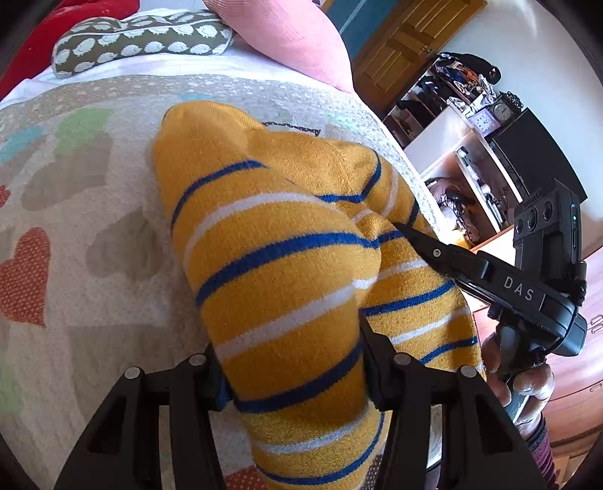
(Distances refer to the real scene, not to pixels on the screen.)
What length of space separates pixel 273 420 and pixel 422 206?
382mm

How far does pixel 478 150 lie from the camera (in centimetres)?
108.8

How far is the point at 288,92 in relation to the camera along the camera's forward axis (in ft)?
1.141

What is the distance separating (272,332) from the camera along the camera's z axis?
0.242 feet

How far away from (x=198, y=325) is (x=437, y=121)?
171.0 centimetres

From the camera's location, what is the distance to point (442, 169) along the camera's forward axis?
4.258 ft

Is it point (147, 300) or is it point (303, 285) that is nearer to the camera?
point (303, 285)

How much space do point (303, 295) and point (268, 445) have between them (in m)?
0.062

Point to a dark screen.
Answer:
(538,155)

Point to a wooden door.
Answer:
(406, 42)

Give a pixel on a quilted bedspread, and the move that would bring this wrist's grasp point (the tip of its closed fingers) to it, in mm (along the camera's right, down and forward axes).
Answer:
(113, 233), offset (-150, -51, 12)

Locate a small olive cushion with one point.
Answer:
(140, 42)

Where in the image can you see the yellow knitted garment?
(286, 264)

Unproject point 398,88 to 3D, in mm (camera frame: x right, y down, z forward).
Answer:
(1009, -1678, 1752)

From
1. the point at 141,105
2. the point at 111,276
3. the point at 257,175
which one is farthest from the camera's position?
the point at 141,105

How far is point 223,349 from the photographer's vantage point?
2.99 inches

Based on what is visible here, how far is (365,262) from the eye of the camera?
4.65 inches

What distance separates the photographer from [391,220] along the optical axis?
0.156m

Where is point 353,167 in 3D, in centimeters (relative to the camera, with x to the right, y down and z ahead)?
(4.0, -6.3, 16.0)

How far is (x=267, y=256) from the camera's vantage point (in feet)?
0.260

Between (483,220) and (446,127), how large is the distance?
26.16 inches

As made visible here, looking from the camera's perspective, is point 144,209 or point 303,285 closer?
point 303,285
